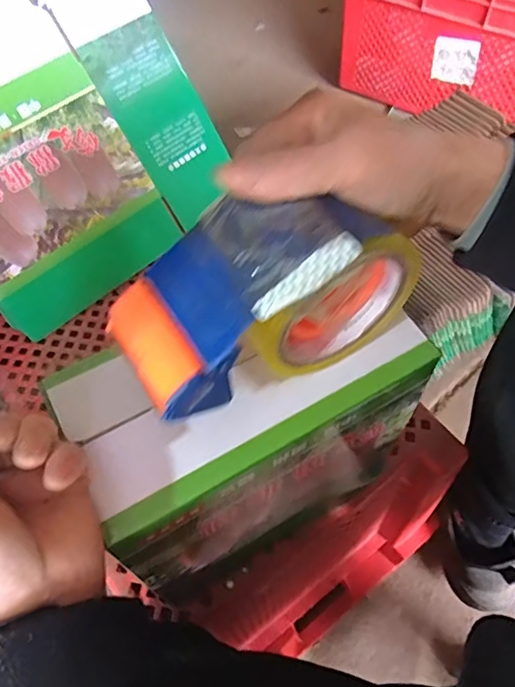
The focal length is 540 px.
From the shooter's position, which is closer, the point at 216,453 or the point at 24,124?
the point at 216,453

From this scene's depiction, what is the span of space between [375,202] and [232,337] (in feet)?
0.331

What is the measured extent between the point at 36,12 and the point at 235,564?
63.4 centimetres

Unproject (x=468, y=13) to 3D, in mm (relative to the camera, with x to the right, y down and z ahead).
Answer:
(417, -652, 1069)

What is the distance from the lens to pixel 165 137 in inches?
27.28

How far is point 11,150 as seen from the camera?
0.607 meters

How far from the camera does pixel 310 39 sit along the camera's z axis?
157.8cm

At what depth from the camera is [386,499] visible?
1.997 ft

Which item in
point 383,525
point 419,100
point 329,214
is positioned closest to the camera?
point 329,214

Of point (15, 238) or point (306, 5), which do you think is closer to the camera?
point (15, 238)

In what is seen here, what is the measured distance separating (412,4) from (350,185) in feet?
3.609

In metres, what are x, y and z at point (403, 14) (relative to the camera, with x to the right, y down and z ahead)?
(0.312, -0.703, 1.156)

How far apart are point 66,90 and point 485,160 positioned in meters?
0.522

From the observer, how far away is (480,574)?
2.321 feet

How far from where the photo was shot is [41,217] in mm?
633

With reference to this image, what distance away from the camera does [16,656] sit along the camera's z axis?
224mm

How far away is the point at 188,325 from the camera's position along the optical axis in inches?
10.84

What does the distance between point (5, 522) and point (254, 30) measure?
66.29 inches

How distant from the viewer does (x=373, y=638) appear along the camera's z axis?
745 millimetres

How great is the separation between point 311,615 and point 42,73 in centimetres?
75.5

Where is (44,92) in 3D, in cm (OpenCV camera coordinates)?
(-24.2, -28.5, 61.6)

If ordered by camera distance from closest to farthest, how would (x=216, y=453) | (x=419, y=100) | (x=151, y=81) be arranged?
(x=216, y=453)
(x=151, y=81)
(x=419, y=100)
